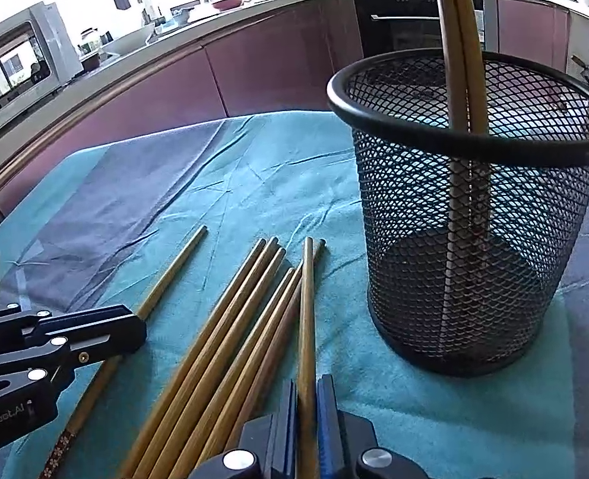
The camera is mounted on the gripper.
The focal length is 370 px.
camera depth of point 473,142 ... 65 mm.
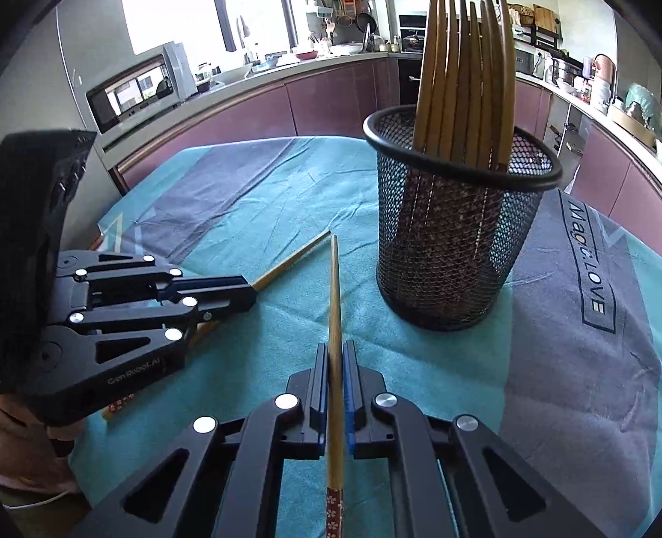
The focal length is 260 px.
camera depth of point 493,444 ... 50 mm.
